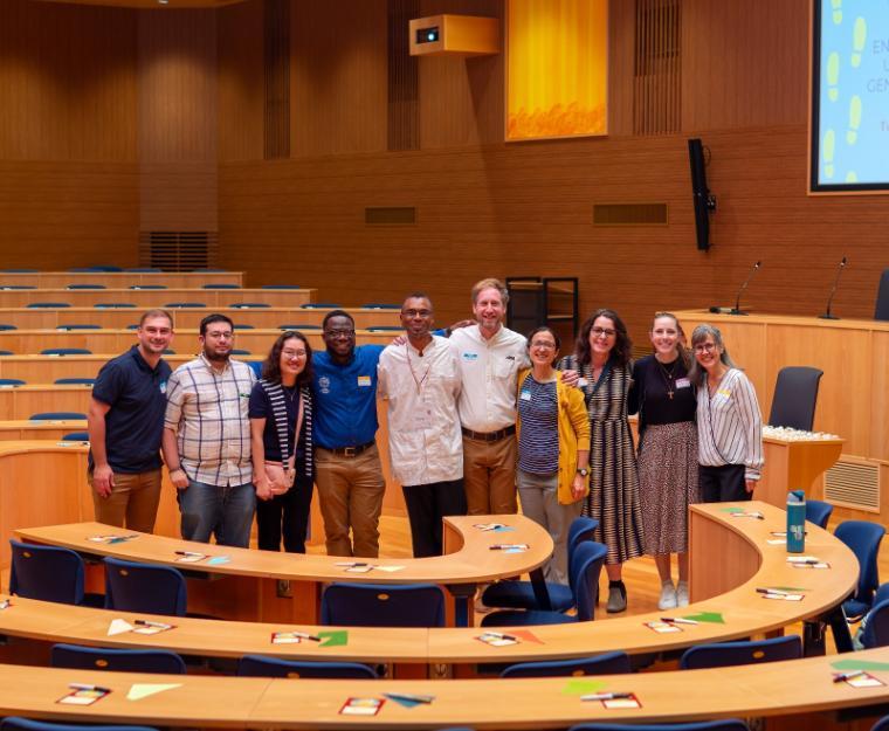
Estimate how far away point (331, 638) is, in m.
4.080
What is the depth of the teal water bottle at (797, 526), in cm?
519.5
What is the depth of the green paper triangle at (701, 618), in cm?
433.2
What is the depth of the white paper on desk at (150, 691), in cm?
350.0
